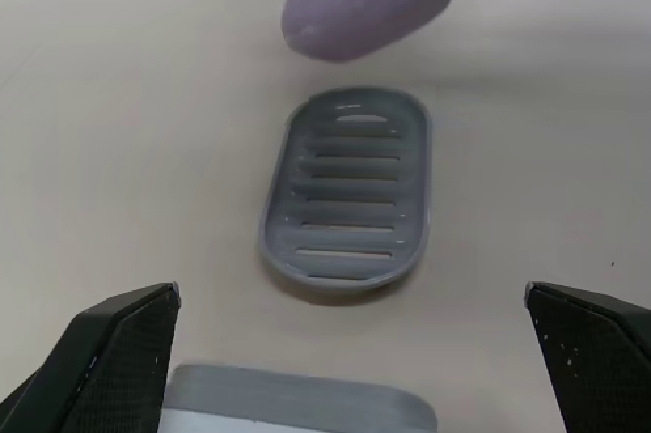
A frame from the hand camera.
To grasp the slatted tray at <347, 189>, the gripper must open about six centimetres.
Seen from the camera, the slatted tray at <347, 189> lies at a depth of eighteen centimetres.
